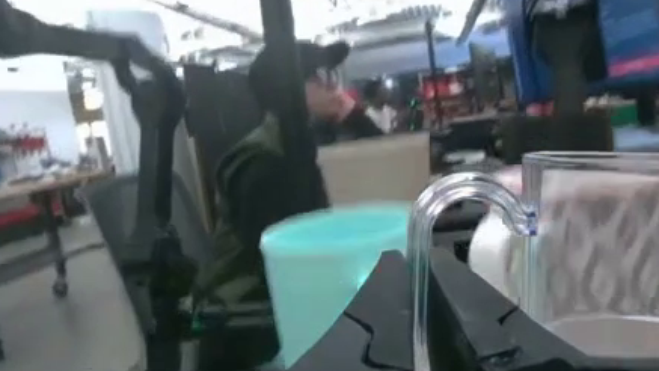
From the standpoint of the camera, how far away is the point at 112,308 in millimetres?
3509

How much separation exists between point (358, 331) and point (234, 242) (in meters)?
1.120

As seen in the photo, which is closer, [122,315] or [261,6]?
[261,6]

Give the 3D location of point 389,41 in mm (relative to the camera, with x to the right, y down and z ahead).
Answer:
(564, -1335, 4517)

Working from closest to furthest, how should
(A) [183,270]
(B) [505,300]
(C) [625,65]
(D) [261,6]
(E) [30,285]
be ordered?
1. (B) [505,300]
2. (D) [261,6]
3. (A) [183,270]
4. (C) [625,65]
5. (E) [30,285]

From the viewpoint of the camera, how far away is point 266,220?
3.637 ft

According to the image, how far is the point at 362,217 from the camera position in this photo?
266 millimetres

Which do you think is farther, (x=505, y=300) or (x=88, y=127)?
(x=88, y=127)

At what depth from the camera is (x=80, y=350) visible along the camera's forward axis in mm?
2909

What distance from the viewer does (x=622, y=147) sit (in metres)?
0.963

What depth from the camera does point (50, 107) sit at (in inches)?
173.99

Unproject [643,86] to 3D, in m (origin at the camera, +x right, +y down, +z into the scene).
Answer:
(0.576, -0.182, 0.861)

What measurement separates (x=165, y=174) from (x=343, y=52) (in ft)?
2.459

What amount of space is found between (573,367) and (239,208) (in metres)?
1.116

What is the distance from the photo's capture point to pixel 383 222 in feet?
0.844

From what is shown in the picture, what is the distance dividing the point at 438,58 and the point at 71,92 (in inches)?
132.06

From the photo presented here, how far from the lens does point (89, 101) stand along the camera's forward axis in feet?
14.950

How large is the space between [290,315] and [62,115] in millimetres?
4915

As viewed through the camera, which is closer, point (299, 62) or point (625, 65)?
point (299, 62)

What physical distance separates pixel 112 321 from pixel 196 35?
2.293 metres

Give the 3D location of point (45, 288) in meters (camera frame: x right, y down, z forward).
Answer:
(-2.355, 0.861, 4.200)

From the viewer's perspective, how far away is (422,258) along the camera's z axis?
0.328 ft

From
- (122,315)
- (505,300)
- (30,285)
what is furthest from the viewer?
(30,285)
